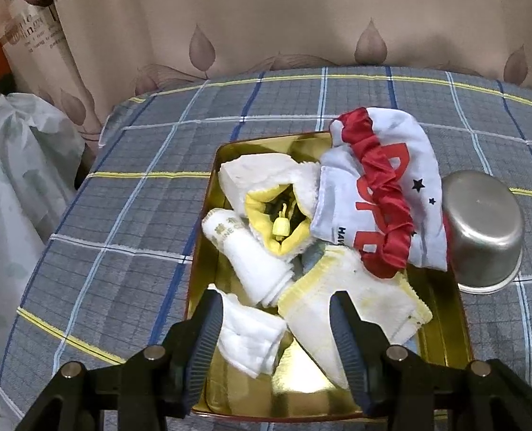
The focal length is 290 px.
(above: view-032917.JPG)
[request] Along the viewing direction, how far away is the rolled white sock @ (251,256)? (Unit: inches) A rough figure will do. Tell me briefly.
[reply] I'd say 8 in.
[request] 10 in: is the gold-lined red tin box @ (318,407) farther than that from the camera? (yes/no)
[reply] no
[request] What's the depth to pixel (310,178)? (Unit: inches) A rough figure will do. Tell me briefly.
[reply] The depth is 8 in.
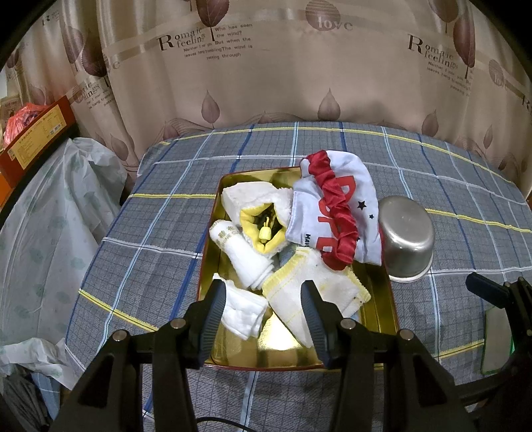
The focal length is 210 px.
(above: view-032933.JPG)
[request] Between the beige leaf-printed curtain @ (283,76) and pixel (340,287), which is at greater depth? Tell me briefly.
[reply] I'd go with the beige leaf-printed curtain @ (283,76).
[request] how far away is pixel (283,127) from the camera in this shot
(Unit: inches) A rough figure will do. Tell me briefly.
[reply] Roughly 17 in.
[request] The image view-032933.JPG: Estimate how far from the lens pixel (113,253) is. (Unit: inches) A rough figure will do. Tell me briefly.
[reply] It's 11 in away.
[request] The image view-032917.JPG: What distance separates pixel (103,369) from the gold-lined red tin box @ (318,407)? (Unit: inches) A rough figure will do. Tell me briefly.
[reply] Around 6 in, point to point.
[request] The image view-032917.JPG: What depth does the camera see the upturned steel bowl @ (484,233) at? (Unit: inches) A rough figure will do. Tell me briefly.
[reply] Its depth is about 7 in.
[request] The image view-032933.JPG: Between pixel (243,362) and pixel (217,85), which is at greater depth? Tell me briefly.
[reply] pixel (217,85)
